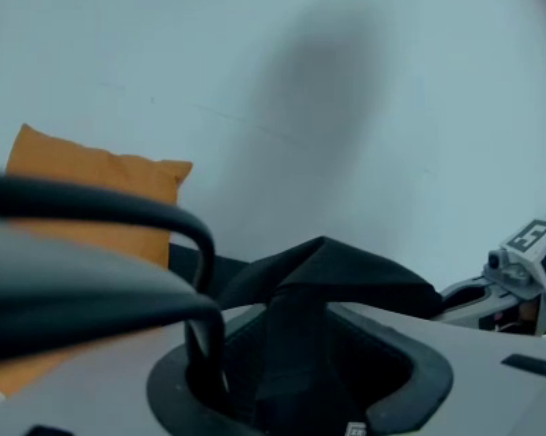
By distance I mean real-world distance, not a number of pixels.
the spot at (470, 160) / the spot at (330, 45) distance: 533 mm
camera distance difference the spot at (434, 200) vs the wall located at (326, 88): 115 mm
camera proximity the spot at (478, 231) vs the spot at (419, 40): The spot at (419, 40)
